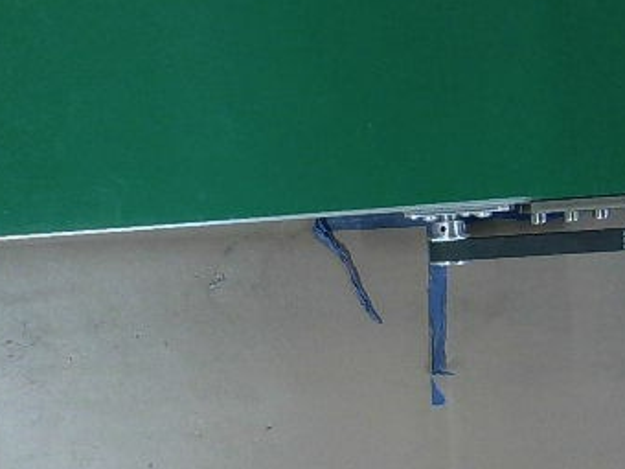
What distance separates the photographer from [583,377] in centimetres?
45.2

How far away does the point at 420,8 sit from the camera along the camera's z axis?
383 mm

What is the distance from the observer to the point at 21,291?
0.459 metres

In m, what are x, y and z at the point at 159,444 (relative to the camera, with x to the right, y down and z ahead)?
(-0.083, 0.113, 0.458)

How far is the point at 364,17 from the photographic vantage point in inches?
15.12

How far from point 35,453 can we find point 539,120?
312 mm

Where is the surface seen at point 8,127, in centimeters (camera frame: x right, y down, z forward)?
(-13.5, -4.7, 38.8)

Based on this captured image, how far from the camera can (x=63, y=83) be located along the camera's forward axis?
1.271ft

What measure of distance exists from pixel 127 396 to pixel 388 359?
0.142 meters

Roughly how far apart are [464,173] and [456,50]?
54 mm

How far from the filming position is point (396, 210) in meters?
0.385

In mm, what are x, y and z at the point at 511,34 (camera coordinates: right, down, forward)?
(88, -88, 382)

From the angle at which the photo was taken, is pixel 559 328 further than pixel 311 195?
Yes

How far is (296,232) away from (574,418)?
18.0cm

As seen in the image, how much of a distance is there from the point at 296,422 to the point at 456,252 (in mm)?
130

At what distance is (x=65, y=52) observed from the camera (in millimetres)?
387

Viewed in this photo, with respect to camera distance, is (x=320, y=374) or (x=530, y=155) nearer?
(x=530, y=155)

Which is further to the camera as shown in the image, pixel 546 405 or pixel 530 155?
pixel 546 405

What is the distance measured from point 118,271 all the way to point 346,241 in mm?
122

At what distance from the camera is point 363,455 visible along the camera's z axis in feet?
1.493

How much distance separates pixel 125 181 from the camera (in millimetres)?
386
